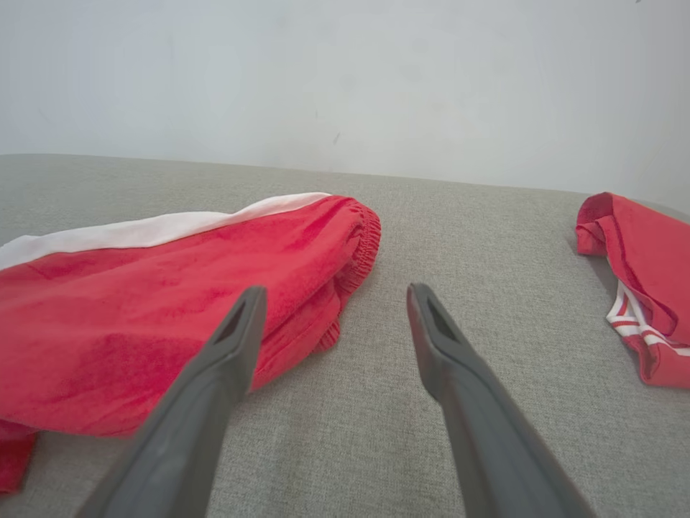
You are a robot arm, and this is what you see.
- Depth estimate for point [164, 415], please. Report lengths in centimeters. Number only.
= 6.5
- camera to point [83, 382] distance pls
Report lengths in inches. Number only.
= 5.8
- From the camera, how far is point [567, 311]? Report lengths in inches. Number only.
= 9.1
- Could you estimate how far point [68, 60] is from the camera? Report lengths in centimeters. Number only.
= 61.9
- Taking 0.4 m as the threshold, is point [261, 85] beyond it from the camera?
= yes
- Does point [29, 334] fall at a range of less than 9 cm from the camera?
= no
